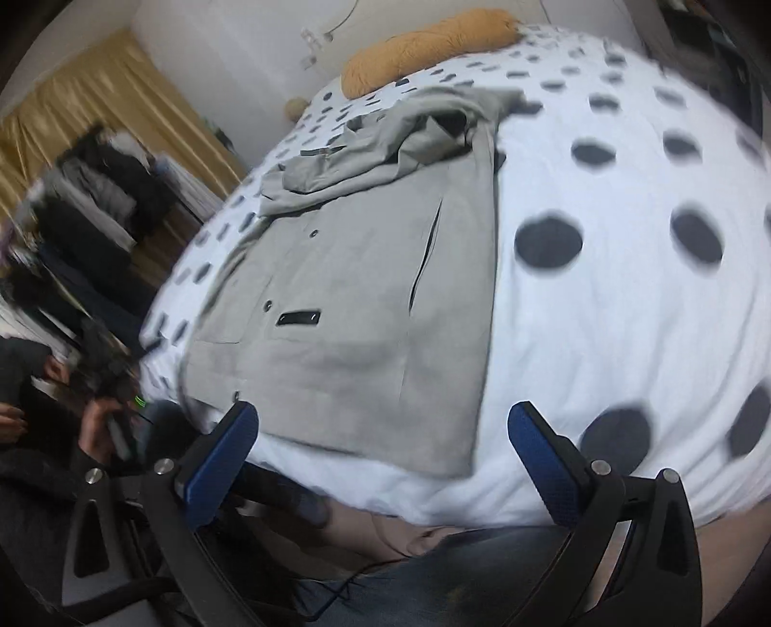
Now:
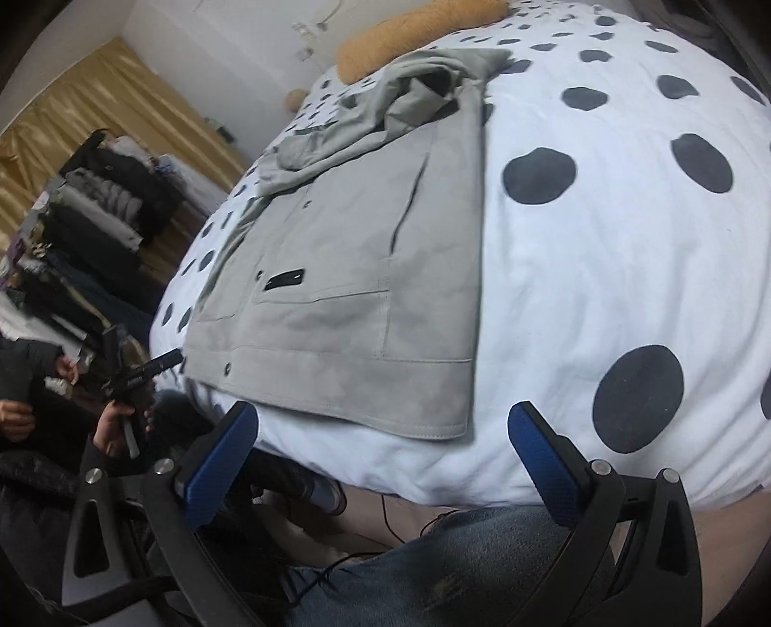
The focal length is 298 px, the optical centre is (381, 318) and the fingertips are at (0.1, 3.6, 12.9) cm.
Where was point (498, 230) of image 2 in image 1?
[508, 294]
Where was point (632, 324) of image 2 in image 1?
[617, 383]
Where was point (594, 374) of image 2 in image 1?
[581, 423]
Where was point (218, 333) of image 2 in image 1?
[222, 356]
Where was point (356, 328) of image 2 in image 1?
[374, 375]
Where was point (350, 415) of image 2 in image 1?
[363, 450]
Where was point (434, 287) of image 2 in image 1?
[449, 346]
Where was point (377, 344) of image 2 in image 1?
[393, 392]
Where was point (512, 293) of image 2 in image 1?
[517, 355]
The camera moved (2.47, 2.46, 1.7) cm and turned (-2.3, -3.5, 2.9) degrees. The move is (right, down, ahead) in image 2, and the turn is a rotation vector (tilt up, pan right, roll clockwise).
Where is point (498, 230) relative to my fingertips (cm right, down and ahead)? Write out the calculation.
In image 1: (508, 294)
Lens distortion: too large to triangulate
Depth by eye ≈ 16.2 cm
Right of the camera ≈ 6.9 cm
Down from the camera ≈ -5.2 cm
Offset = (right, down, depth) − fingertips = (6.9, -5.2, 16.2) − (0.1, 3.6, 12.9) = (6.8, -8.8, 3.3) cm
Between the fingers? no
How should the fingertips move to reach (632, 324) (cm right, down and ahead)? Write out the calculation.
In image 1: (617, 383)
Lens distortion: too large to triangulate
Depth by eye ≈ 11.2 cm
Right of the camera ≈ 12.9 cm
Down from the camera ≈ 0.3 cm
Offset = (right, down, depth) − fingertips = (12.9, 0.3, 11.2) − (0.1, 3.6, 12.9) = (12.8, -3.3, -1.7) cm
Between the fingers? no
